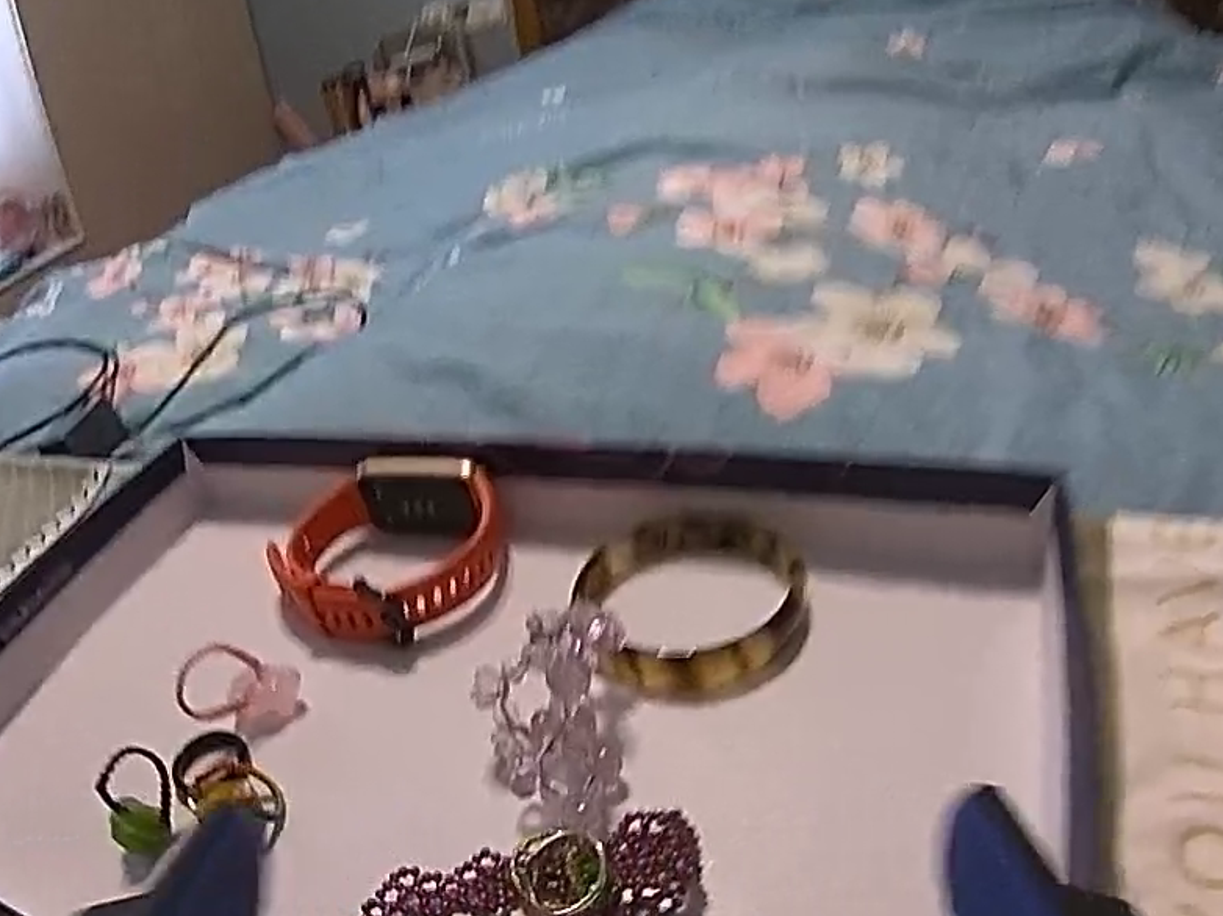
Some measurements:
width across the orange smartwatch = 2.7in
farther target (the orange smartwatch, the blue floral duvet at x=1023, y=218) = the blue floral duvet
